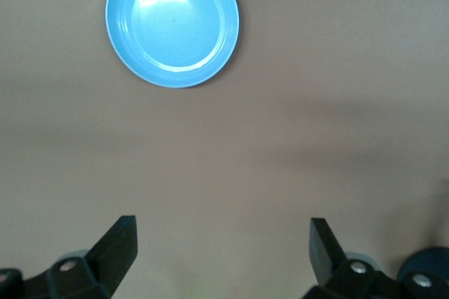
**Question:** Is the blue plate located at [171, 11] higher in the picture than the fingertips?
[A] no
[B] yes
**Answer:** [B]

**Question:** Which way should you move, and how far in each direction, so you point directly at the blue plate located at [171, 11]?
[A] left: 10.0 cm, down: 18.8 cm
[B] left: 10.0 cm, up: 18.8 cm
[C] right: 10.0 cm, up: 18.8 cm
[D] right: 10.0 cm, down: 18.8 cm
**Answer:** [B]

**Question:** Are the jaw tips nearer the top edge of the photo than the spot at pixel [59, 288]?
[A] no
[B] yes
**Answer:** [B]

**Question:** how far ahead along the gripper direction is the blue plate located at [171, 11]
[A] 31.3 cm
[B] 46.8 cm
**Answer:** [A]

